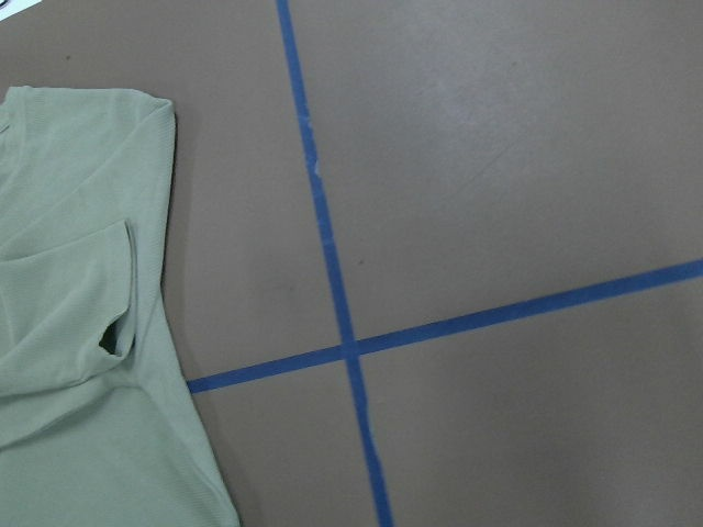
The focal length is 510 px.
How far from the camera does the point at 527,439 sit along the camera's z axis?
0.304 m

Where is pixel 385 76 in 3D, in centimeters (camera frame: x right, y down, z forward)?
(2.4, -13.8, 37.8)

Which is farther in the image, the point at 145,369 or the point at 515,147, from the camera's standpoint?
the point at 145,369

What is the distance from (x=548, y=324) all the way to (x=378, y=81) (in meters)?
0.211

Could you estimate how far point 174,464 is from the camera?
0.362 m

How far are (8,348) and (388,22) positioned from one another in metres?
0.409

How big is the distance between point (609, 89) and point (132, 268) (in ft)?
1.215

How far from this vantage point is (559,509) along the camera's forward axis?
292mm

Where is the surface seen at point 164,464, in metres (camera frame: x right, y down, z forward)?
(-0.135, 0.146, 0.364)

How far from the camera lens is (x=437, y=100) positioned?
0.362 metres

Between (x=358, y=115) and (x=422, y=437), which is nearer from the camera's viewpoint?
(x=422, y=437)

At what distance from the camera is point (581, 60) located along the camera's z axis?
13.32 inches

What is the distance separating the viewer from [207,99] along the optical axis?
16.56 inches

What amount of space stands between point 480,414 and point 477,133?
0.186m

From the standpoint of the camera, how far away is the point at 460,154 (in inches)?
13.76

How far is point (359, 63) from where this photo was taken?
15.19 inches

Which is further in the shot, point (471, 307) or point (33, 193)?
point (33, 193)

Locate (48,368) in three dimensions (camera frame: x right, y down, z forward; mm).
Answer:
(-242, 85, 404)

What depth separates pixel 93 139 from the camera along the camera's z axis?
0.447 metres

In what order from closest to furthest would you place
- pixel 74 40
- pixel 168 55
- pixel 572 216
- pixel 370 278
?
pixel 572 216 → pixel 370 278 → pixel 168 55 → pixel 74 40

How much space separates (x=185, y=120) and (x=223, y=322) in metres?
0.175

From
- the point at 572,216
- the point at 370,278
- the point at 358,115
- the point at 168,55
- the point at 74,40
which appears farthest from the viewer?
the point at 74,40

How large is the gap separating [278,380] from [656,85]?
31.5 cm
